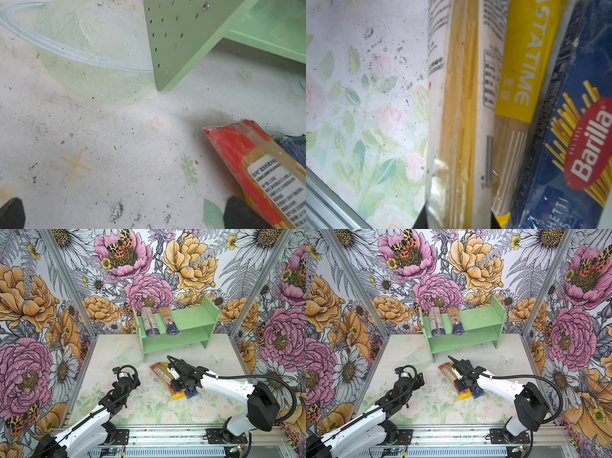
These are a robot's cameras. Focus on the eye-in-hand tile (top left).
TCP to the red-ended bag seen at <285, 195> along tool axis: 0.073 m
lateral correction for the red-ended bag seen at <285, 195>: Right 0.156 m
